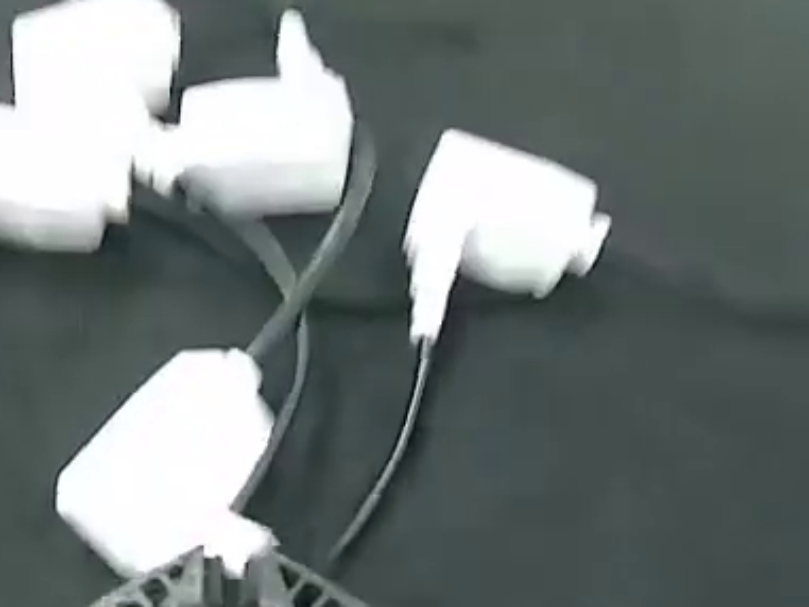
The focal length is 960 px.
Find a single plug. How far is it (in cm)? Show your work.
Pixel: (502, 221)
Edges: (407, 226), (562, 278)
Size in pixels = √((562 − 407)² + (278 − 226)²) = 163 px
Physical size ≈ 4.7 cm
Distance = focal length × physical size ÷ size in pixels = 960 × 4.7 ÷ 163 = 27.7 cm
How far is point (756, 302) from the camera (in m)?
0.291
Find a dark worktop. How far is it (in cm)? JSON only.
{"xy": [731, 557], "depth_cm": 25.1}
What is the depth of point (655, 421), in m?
0.267
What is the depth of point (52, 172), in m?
0.259
